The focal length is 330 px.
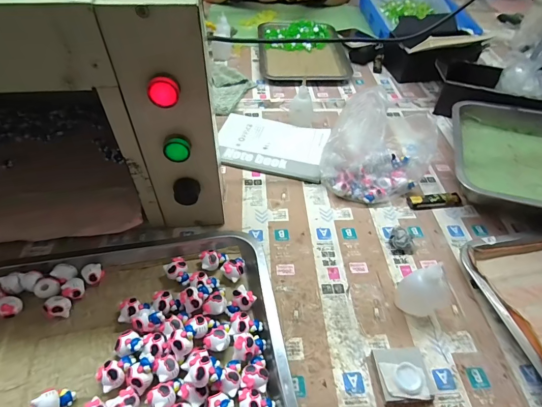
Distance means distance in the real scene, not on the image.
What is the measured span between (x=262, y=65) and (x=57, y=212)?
50.3 cm

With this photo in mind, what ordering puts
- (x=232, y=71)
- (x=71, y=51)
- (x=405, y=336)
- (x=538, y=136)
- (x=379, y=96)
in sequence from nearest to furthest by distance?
(x=71, y=51)
(x=405, y=336)
(x=379, y=96)
(x=538, y=136)
(x=232, y=71)

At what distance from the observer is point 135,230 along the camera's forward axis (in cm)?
45.4

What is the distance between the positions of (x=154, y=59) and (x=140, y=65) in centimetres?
1.4

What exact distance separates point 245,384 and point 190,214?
222 mm

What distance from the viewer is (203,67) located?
301 mm

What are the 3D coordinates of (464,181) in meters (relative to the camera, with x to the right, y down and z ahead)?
(0.273, -0.031, 0.464)

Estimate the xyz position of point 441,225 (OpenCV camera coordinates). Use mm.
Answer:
(247, 32, 480)

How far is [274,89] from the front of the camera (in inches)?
28.13

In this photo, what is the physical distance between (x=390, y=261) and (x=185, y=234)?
10.88 inches

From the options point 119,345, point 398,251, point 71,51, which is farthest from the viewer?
point 398,251

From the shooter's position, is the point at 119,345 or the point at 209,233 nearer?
the point at 119,345

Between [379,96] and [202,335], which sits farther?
[379,96]

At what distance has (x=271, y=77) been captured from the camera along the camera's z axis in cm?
73.1

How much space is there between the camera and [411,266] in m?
0.433

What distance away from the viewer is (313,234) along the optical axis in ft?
1.511

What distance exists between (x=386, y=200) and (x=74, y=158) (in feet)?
1.630

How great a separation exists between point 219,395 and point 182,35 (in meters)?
0.319

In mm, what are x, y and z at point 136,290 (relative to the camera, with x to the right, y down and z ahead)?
(-159, 102, 391)

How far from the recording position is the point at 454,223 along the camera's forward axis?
482 millimetres

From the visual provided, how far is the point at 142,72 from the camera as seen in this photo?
0.300 metres

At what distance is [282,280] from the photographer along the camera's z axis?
0.411 meters

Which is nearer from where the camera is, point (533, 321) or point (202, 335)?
point (202, 335)
